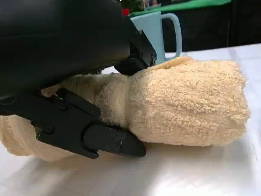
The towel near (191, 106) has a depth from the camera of 9.6 centimetres.
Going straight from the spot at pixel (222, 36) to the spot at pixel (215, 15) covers 8.7 centimetres.
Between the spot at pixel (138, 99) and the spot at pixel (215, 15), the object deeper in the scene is the spot at pixel (215, 15).
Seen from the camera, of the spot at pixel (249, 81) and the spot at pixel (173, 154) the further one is the spot at pixel (249, 81).
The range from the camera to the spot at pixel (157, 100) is 10.2 centimetres.
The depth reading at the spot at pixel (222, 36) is 65.3 centimetres.
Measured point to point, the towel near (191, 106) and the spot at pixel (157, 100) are 2.1 centimetres apart.
